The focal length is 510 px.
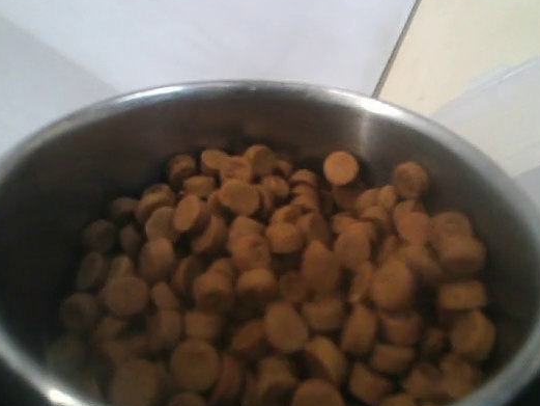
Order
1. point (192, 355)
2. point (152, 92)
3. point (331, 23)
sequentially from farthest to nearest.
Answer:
point (331, 23)
point (152, 92)
point (192, 355)

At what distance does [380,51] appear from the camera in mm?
427

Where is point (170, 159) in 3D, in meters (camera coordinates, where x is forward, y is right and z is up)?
(0.120, -0.024, 0.010)

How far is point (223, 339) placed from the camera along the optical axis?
80 millimetres

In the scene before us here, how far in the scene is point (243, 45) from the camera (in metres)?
0.34

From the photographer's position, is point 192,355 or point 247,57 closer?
point 192,355

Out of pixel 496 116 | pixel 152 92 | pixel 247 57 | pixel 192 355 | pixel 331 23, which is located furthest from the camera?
pixel 331 23

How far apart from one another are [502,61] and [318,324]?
33.6cm

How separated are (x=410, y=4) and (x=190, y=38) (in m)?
0.21

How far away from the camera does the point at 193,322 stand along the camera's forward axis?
0.08 metres

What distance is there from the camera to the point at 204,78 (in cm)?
33.4

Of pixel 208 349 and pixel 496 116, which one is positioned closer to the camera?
pixel 208 349

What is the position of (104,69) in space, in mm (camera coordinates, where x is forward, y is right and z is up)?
(292, -97, 78)

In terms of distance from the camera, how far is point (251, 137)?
0.12m

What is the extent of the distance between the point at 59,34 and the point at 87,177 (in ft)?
0.66

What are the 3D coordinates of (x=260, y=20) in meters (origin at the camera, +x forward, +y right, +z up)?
(0.348, -0.006, 0.126)

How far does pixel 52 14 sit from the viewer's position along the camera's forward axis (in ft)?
0.88

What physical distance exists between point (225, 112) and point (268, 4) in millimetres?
258

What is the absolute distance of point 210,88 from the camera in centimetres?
11.5

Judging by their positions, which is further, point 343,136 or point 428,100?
point 428,100

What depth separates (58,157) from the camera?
0.329 ft

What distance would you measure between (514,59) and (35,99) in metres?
0.31

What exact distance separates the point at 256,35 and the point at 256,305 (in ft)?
0.95
